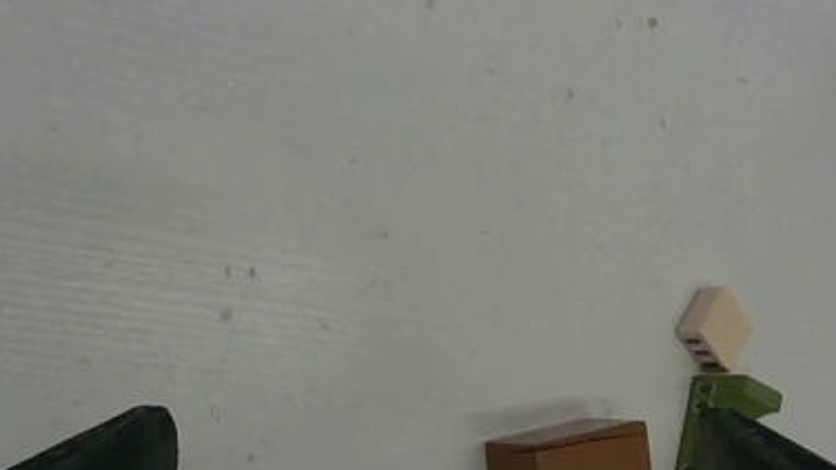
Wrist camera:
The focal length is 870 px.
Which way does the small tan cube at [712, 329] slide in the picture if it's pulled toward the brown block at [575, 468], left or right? left
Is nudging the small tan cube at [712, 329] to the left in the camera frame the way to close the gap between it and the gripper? yes
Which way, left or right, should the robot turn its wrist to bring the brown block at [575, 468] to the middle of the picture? right
